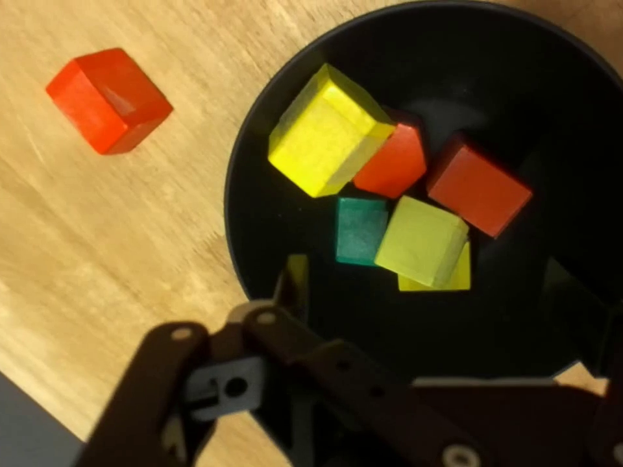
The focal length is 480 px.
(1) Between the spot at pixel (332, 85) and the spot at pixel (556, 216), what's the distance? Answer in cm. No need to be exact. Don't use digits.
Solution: thirteen centimetres
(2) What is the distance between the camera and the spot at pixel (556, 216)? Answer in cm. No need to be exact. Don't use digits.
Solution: twenty-two centimetres
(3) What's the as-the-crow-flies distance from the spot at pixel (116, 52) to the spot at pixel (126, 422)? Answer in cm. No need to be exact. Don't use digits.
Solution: twenty-two centimetres
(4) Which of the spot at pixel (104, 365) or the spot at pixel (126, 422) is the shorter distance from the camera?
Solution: the spot at pixel (126, 422)
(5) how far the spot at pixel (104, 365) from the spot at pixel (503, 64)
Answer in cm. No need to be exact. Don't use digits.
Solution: thirty-two centimetres
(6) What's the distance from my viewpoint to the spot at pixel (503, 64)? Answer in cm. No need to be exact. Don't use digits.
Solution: nineteen centimetres
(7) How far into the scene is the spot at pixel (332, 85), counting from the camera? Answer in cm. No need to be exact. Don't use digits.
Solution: seventeen centimetres
